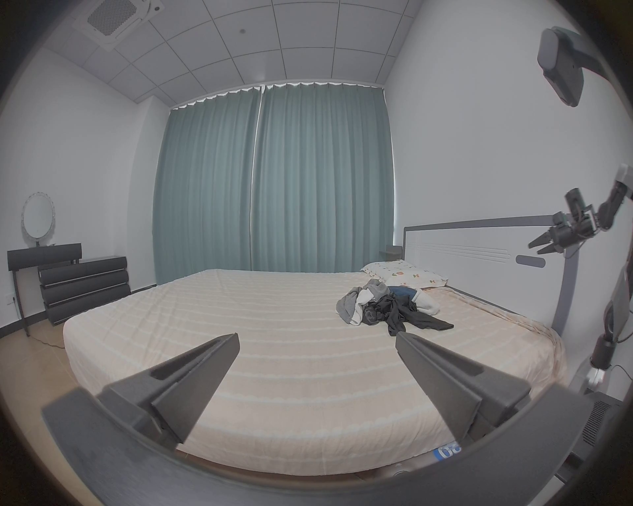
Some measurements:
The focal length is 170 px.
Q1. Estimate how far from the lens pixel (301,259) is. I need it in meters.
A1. 1.98 meters

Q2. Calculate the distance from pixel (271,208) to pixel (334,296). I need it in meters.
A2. 1.38 meters

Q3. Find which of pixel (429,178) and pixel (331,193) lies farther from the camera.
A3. Pixel (331,193)

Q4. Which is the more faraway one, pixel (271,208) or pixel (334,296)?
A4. Pixel (271,208)

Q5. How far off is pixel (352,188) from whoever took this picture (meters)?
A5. 1.91 meters

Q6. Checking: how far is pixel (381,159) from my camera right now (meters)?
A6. 1.87 meters

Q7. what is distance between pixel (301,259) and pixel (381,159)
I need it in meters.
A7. 1.56 meters

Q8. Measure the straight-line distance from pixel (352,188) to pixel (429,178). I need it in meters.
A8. 0.89 meters

